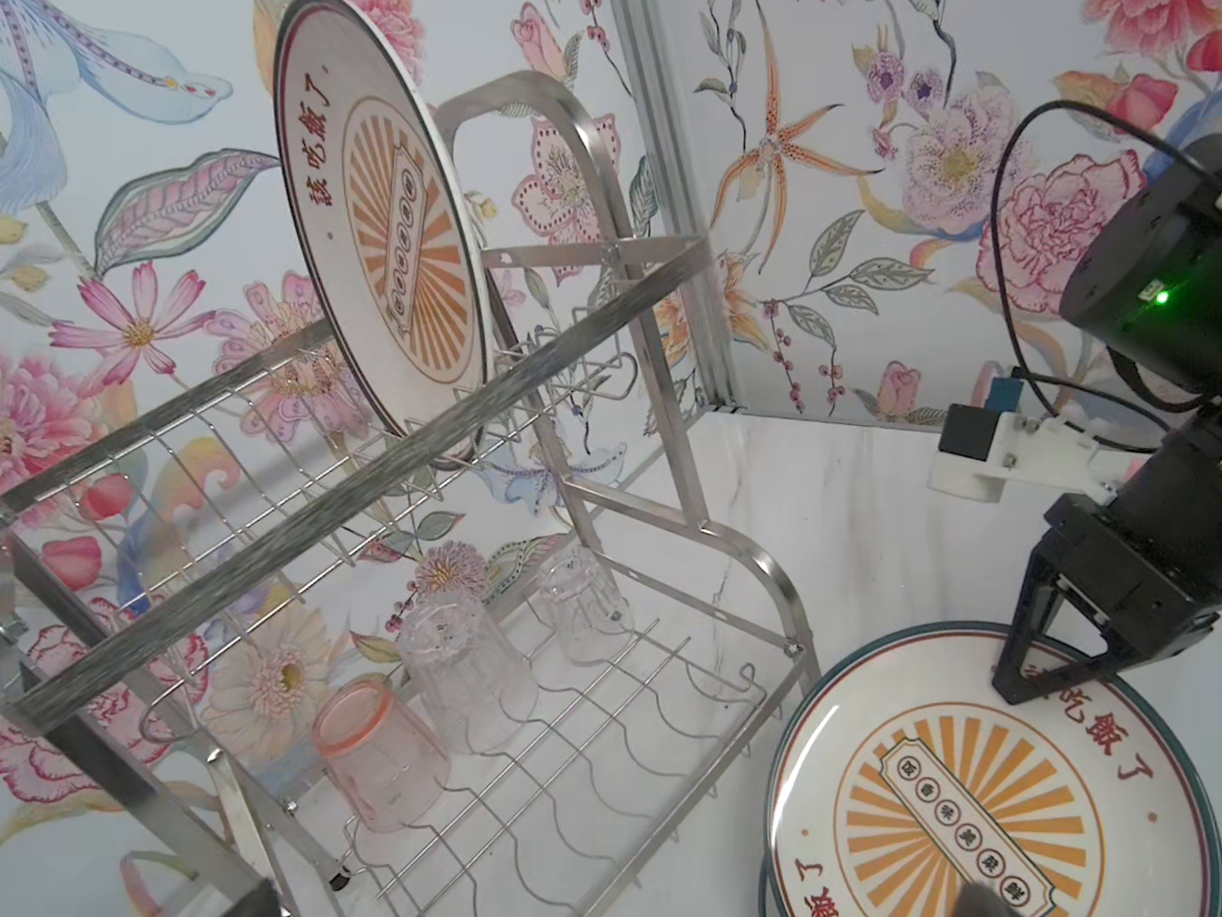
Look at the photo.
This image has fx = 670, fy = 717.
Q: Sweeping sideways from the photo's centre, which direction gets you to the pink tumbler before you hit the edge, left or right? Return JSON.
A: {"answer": "left"}
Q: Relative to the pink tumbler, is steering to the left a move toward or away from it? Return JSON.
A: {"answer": "toward"}
